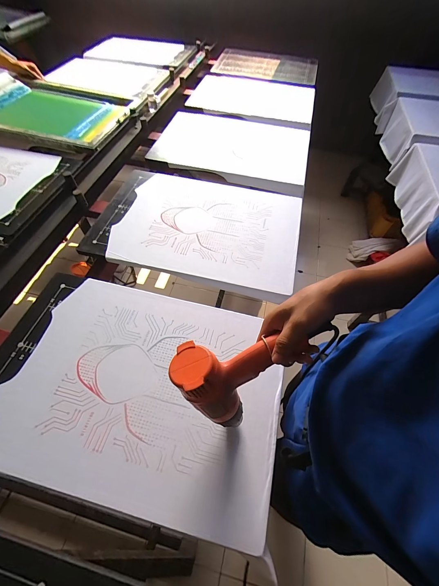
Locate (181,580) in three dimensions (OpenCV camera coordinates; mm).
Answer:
(-108, 819, 730)

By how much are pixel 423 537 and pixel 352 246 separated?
2046 mm

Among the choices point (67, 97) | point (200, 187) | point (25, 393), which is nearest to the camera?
point (25, 393)

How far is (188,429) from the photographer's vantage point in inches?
18.68

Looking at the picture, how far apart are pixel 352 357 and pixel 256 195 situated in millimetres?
686

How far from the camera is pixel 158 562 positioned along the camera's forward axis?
721 millimetres

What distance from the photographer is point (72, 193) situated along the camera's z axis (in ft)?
2.559

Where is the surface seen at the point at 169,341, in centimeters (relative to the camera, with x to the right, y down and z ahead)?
(-11.1, 10.9, 57.0)

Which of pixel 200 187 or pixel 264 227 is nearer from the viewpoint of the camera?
pixel 264 227

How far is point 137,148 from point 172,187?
0.523 meters

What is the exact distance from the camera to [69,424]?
476 mm

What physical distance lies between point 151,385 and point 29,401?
9.07 inches

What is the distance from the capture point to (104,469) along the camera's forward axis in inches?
17.21

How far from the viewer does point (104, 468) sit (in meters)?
0.438

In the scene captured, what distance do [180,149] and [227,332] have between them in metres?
1.278

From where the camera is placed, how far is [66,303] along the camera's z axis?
616 millimetres

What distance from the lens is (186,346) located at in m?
0.344

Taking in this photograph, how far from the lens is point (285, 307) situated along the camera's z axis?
341 millimetres

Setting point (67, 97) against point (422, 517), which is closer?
point (422, 517)

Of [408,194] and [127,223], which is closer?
[127,223]

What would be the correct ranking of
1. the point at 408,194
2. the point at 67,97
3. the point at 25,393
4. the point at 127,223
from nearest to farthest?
the point at 25,393, the point at 127,223, the point at 408,194, the point at 67,97

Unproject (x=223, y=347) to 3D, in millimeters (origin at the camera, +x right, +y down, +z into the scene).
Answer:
(9, 121, 571)

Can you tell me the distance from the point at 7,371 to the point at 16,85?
4.836 feet
